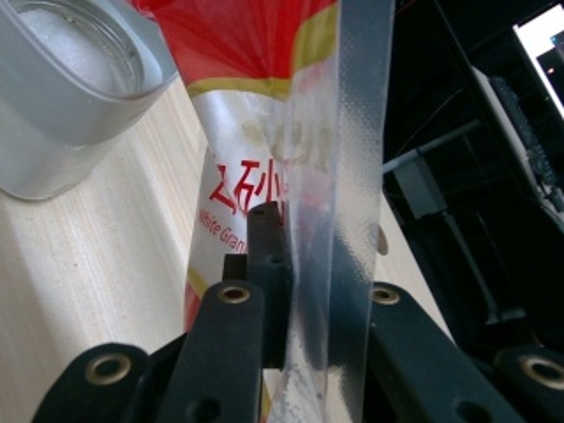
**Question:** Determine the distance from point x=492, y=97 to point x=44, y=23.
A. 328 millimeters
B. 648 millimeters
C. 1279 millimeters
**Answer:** C

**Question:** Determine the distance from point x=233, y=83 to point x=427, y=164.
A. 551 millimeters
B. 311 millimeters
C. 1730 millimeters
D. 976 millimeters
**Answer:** C

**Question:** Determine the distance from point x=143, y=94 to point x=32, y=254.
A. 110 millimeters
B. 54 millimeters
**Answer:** A

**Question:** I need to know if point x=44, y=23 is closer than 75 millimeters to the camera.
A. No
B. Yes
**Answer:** A

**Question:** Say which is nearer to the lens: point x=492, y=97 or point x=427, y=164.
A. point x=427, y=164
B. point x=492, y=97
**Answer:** B

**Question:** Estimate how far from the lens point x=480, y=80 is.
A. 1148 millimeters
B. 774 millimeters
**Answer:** A

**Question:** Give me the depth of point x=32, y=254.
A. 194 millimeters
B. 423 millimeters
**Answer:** A

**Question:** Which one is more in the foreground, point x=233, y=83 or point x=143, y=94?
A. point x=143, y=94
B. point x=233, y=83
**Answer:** B

